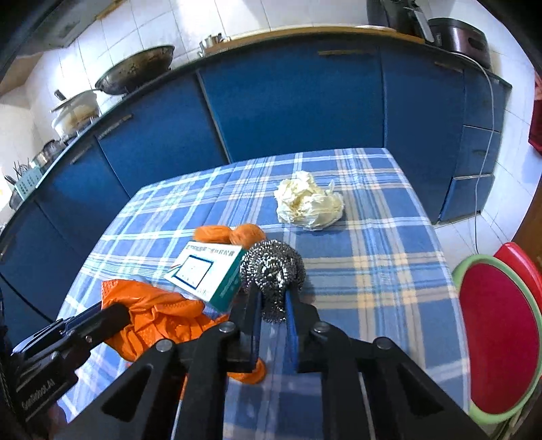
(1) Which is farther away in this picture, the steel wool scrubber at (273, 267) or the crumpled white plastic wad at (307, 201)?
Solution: The crumpled white plastic wad
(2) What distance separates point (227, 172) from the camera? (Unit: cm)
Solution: 35.4 cm
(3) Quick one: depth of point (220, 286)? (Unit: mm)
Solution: 141 mm
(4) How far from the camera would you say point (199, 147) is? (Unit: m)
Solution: 0.508 m
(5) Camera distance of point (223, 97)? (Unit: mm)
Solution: 418 mm
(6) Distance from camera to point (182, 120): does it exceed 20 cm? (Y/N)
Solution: Y
